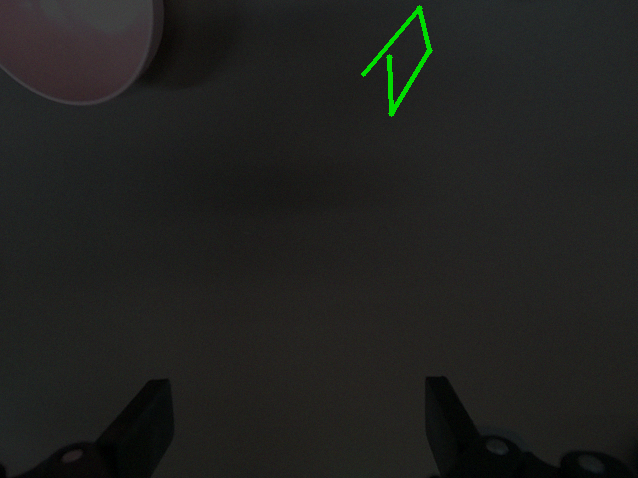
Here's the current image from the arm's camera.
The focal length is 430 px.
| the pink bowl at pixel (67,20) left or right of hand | left |
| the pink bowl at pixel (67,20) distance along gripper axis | 18 cm |
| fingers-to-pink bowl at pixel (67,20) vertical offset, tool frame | up 19 cm |
